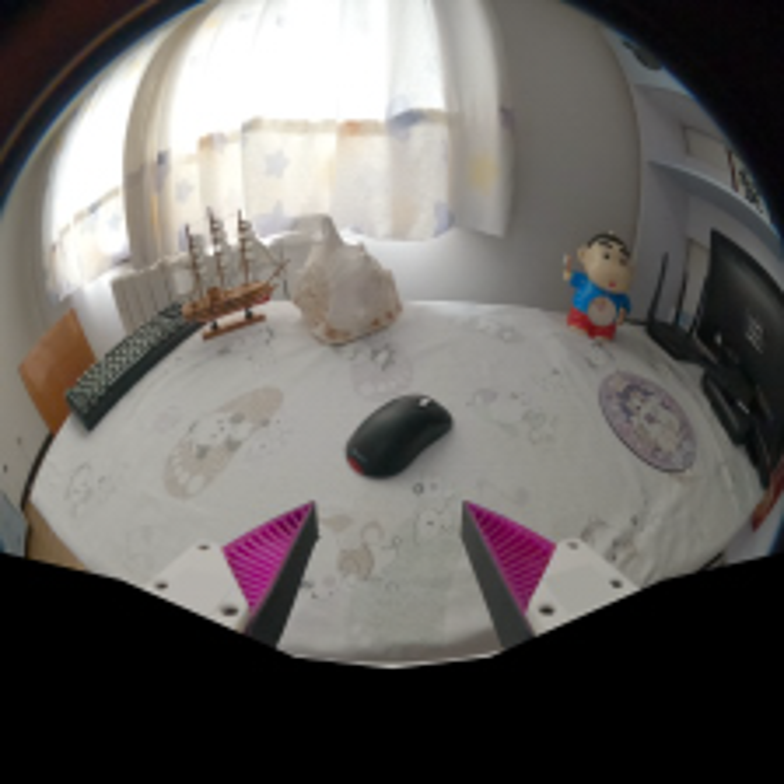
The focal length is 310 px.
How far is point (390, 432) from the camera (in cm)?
30.4
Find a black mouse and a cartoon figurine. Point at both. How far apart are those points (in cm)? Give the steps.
Black mouse: pixel (390, 439), depth: about 30.0 cm
Cartoon figurine: pixel (600, 302), depth: about 48.1 cm
Gap across the image: about 46.6 cm
Depth gap = 48.1 - 30.0 = 18.1 cm
Total distance = sqrt(gap across the image^2 + depth gap^2) = sqrt(46.6^2 + 18.1^2) = 50.0 cm
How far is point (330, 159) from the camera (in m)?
0.608
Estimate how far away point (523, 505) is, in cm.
26.5
